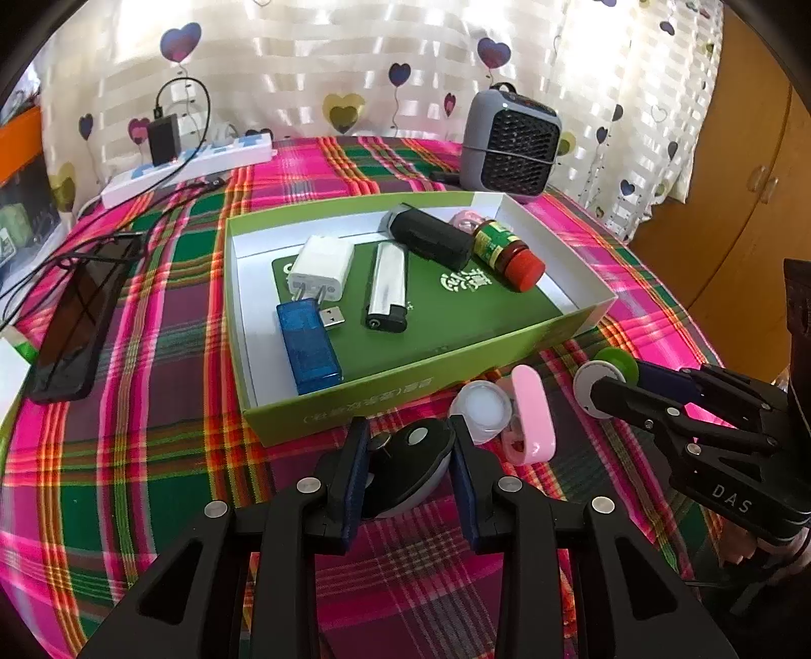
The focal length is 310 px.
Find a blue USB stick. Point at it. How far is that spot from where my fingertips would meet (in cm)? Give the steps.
Where the fingertips would meet: at (404, 425), depth ~ 13.1 cm
Blue USB stick: at (314, 362), depth ~ 13.6 cm
Ahead = object depth - fingertip depth = 13.6 - 13.1 = 0.5 cm
Right of the fingertips ~ -4.0 cm
Down from the fingertips ~ -2.7 cm
Straight-line distance = sqrt(ahead**2 + right**2 + down**2) = sqrt(0.5**2 + (-4.0)**2 + (-2.7)**2) = 4.9 cm
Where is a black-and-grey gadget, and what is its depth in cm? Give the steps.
Pixel: (386, 300)
Edge pixels: (372, 283), (406, 289)
Size in pixels = sqrt((406 - 372)**2 + (289 - 283)**2) = 35 px
Real size ~ 2.1 cm
Distance from the camera = focal length * real size / size in pixels = 310 * 2.1 / 35 = 18.6 cm
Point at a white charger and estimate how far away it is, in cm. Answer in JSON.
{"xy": [322, 264], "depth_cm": 17.4}
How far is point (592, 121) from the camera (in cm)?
47.3
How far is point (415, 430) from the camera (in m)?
0.11
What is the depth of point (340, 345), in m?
0.16
